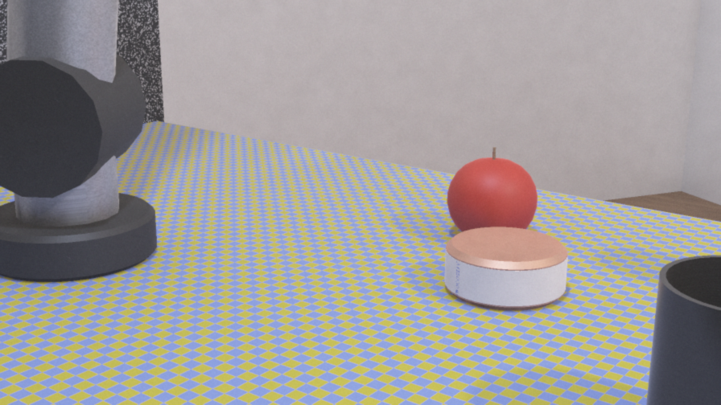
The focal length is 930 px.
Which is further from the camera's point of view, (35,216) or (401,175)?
(401,175)

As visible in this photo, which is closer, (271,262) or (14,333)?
(14,333)

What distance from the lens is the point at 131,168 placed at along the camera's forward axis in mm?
1004

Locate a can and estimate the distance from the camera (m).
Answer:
(505, 268), 0.614 m

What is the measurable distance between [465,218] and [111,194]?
0.277 m

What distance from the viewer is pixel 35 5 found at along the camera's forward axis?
0.642 m

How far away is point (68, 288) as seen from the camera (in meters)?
0.662

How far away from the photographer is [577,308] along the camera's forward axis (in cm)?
63.1

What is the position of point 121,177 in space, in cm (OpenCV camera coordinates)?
(-24.9, -2.6, 96.7)

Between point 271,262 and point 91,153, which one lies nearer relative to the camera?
point 91,153

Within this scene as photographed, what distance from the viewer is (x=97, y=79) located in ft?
2.205

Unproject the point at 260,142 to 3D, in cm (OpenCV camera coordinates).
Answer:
(-12.2, -7.3, 113.1)

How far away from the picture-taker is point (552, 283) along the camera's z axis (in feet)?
2.055

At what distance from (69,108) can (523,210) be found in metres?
0.351

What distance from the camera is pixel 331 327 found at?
598 millimetres

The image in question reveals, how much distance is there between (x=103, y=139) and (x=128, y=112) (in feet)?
0.190

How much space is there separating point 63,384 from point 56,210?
0.197 m

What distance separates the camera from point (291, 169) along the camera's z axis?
1004 millimetres
